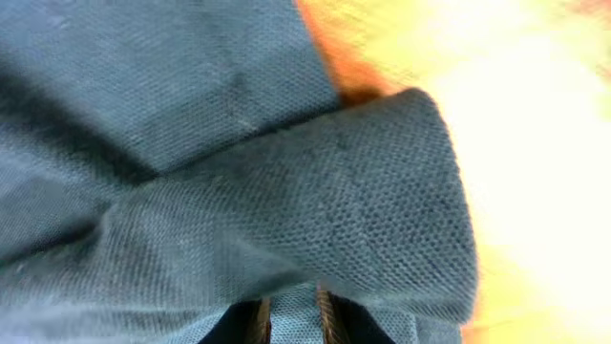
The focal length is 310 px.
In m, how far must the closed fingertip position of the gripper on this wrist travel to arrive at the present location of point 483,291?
0.061

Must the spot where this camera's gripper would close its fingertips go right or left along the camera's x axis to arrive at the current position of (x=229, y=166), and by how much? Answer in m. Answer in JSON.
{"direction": "left", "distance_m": 0.018}

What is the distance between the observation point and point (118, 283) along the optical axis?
0.263ft

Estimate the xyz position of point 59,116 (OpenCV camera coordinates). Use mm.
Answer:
(-64, -14, 81)

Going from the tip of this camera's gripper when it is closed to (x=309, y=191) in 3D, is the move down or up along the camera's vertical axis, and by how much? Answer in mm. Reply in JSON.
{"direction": "up", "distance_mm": 30}

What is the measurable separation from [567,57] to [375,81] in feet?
0.144

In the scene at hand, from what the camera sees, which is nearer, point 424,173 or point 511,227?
point 424,173

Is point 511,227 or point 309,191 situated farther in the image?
point 511,227

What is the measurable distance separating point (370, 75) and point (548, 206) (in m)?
0.066

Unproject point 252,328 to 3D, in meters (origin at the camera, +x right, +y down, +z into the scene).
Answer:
(-0.010, 0.031, 0.061)

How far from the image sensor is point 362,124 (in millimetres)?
68

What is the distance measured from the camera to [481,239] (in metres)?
0.092

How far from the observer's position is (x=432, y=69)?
7.0cm

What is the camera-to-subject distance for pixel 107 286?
8.1cm

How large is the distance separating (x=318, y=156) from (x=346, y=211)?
0.53 inches

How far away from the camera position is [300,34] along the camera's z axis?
0.070 metres

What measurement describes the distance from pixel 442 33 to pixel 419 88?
1.2 cm

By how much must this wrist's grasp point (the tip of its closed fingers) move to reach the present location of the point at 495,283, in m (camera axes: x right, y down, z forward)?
(0.063, 0.002, 0.006)

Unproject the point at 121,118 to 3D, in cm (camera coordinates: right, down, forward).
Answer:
(-4.8, -1.4, 8.1)

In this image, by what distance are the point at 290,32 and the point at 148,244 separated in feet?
0.206

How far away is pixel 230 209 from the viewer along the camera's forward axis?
72mm

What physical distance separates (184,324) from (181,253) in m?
0.029

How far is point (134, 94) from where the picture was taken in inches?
3.11

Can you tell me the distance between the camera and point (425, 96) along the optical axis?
6.7 centimetres
